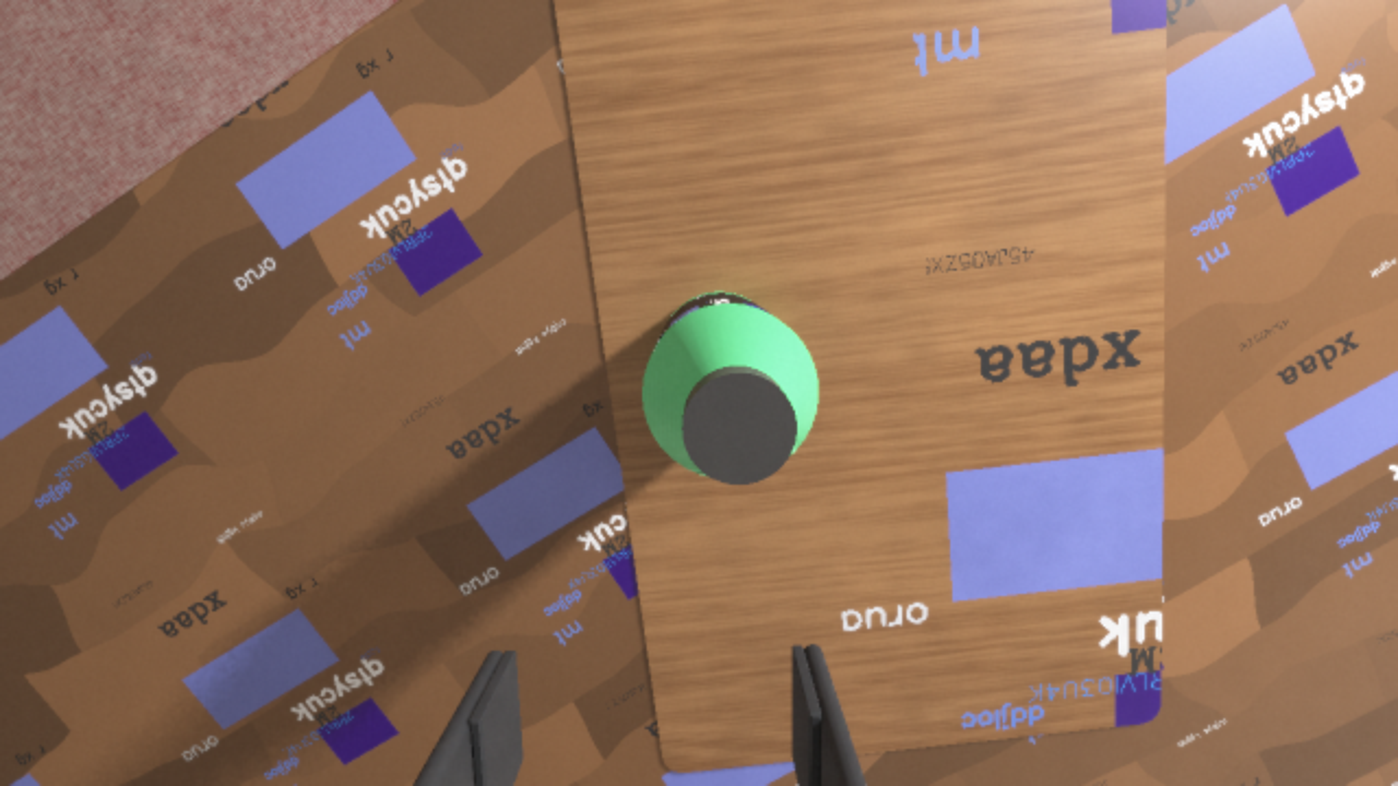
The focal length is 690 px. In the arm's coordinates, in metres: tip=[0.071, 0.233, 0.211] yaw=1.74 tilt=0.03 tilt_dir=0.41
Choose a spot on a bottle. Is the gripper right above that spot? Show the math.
Bottle: at (730, 402)
Going straight down, the gripper lands at: (680, 428)
Gap right in the picture ≈ 0.018 m
Gap up in the picture ≈ 0.045 m
Picture right, in the arm's axes = (cos(yaw), sin(yaw)) = (cos(1.74), sin(1.74)) = (-0.168, 0.986)
Picture up, in the arm's axes = (-sin(yaw), cos(yaw)) = (-0.986, -0.168)
Move = gap right · picture right + gap up · picture up = 0.018 · (-0.168, 0.986) + 0.045 · (-0.986, -0.168) = (-0.047, 0.010) m
New position = tip + move = (0.071, 0.233) + (-0.047, 0.010) = (0.024, 0.243) m
Length of the move = √((-0.047)² + 0.010²) = 0.048 m
Lined up (within 0.02 m)? 0.048 ≥ 0.02, so no
